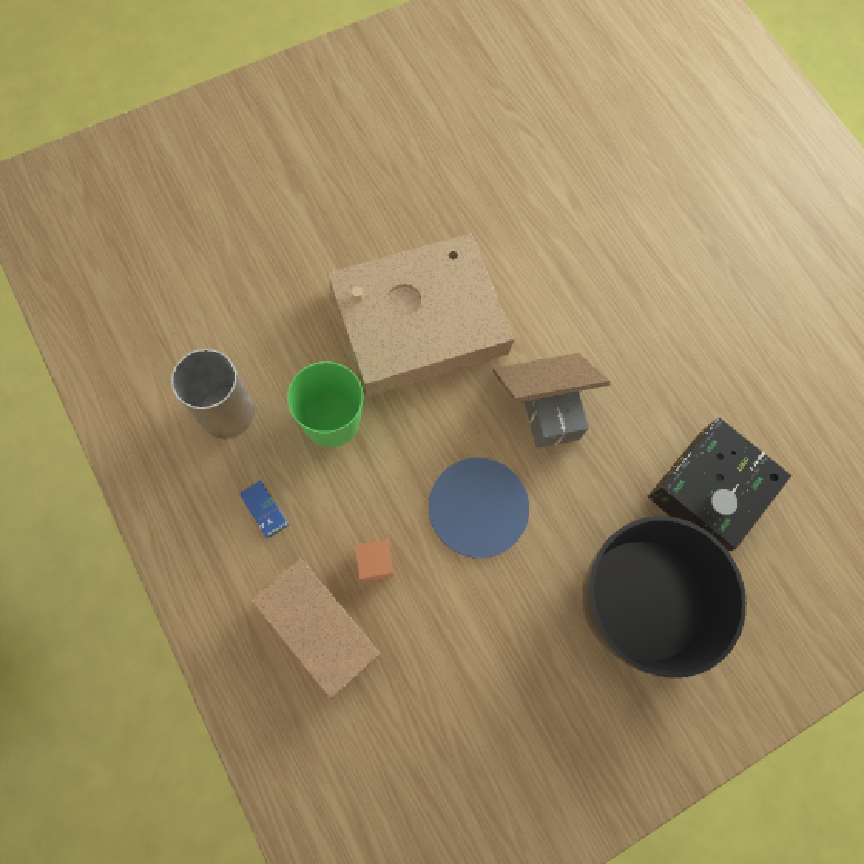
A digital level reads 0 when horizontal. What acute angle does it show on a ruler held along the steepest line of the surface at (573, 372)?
approximately 48 degrees

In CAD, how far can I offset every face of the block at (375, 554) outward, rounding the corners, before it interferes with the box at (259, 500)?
approximately 7.2 cm

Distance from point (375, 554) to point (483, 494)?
approximately 13.1 cm

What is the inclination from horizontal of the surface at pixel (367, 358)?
approximately 1 degree

